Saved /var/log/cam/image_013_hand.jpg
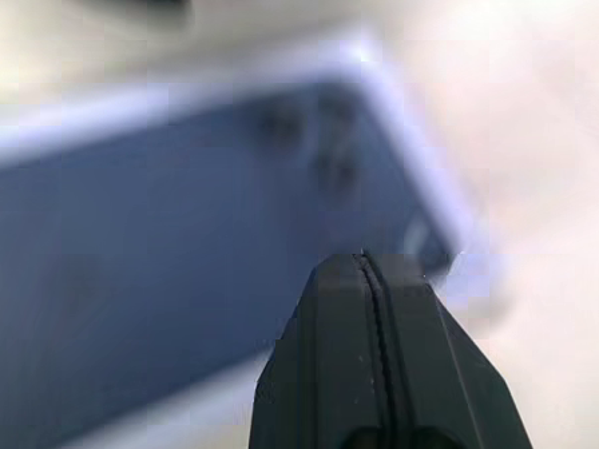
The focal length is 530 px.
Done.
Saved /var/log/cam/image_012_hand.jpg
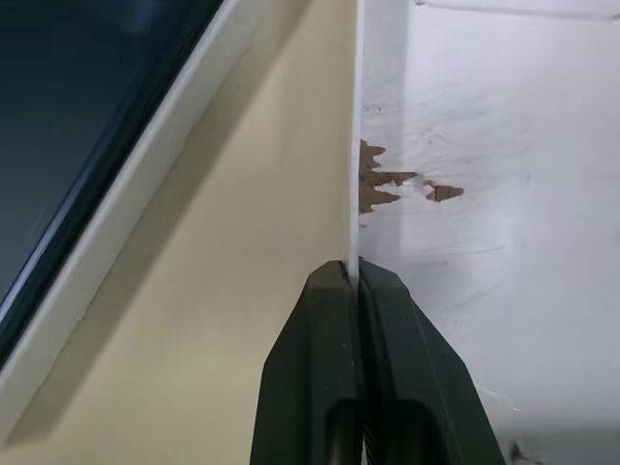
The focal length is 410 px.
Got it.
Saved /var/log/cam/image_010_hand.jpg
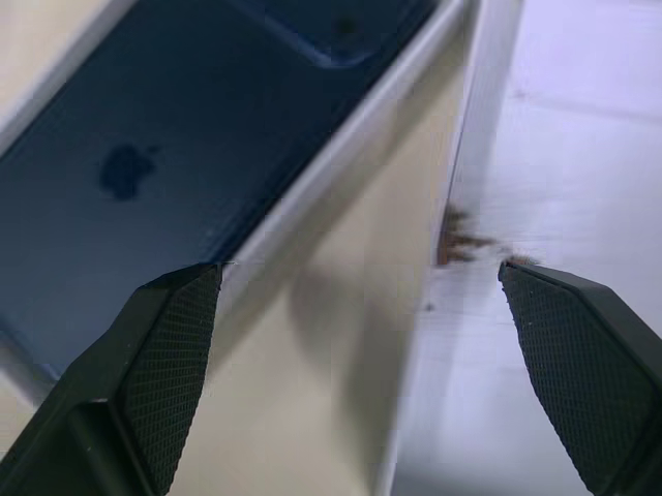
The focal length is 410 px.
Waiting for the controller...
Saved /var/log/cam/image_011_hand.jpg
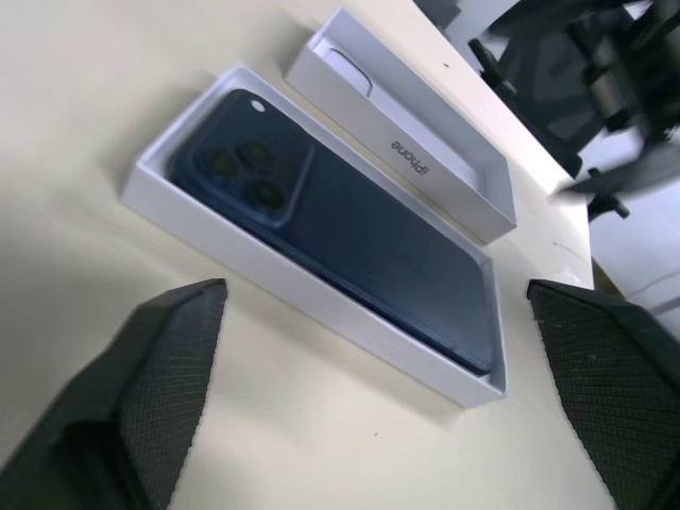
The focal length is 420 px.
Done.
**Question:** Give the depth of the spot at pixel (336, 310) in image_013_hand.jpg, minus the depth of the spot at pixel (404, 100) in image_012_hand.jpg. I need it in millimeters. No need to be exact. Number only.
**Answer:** -42

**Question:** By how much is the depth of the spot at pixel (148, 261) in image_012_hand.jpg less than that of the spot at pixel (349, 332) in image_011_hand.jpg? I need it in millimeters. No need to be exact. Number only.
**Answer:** 50

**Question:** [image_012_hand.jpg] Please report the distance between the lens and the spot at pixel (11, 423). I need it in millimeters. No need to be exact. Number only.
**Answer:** 117

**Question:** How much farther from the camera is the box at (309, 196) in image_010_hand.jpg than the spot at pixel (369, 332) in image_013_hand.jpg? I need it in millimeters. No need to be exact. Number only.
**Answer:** 51

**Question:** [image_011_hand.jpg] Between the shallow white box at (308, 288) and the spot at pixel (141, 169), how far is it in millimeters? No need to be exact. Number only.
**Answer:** 70

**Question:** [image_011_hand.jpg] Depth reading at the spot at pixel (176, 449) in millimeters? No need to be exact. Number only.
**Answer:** 71

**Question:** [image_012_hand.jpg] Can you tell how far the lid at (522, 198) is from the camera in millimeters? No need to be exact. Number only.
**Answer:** 113

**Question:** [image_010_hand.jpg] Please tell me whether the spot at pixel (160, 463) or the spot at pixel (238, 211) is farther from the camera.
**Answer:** spot at pixel (238, 211)

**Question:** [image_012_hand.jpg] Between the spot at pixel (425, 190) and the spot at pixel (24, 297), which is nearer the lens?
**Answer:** spot at pixel (24, 297)

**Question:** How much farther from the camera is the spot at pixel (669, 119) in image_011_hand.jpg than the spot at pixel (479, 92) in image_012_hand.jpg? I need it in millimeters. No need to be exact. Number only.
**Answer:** 66

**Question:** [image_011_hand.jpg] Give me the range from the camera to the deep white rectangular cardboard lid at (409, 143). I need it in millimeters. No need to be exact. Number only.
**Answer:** 279

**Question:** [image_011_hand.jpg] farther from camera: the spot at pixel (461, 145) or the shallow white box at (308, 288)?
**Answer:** spot at pixel (461, 145)

